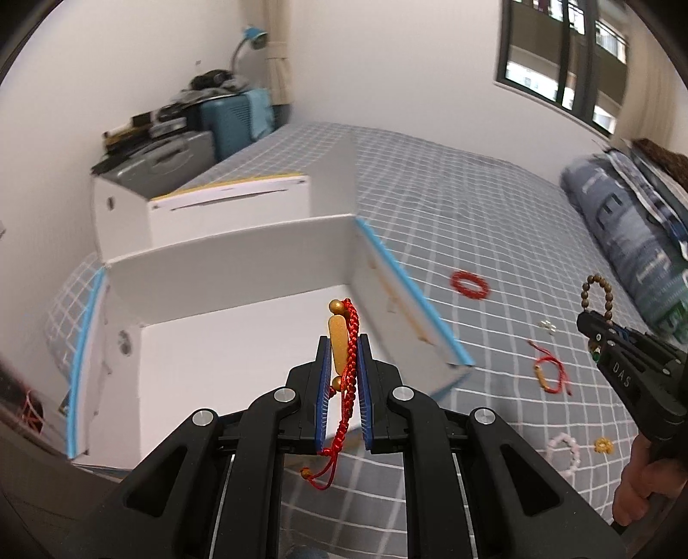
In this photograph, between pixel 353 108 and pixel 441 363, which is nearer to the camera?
pixel 441 363

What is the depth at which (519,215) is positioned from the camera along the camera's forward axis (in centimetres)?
71.9

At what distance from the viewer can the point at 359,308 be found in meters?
0.368

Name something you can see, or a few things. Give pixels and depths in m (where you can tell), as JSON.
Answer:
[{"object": "gold bar", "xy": [344, 344], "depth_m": 0.114}, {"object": "open white box", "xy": [224, 267], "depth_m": 0.302}, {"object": "pink bead bracelet", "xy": [566, 449]}, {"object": "beads", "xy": [596, 293]}, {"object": "red bead bracelet", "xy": [470, 285]}]

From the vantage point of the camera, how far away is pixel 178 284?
28.7cm

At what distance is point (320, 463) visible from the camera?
21.3 cm

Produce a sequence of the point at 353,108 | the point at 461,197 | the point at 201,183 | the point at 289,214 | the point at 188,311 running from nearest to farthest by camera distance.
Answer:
the point at 188,311
the point at 289,214
the point at 201,183
the point at 461,197
the point at 353,108

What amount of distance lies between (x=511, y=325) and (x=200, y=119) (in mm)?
1176

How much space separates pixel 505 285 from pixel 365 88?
106.7cm

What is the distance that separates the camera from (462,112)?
909 mm

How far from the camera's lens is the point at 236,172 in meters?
0.760

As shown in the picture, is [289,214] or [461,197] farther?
[461,197]

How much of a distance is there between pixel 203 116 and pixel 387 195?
0.789 meters

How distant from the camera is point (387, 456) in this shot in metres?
0.228

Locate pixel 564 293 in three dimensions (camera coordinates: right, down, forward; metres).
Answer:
(0.505, 0.026, 0.443)

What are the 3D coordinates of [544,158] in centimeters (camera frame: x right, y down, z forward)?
(96.3, -58.8, 87.5)

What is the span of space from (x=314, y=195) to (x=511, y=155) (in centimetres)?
104.0

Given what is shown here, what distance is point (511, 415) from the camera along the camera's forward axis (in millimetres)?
252
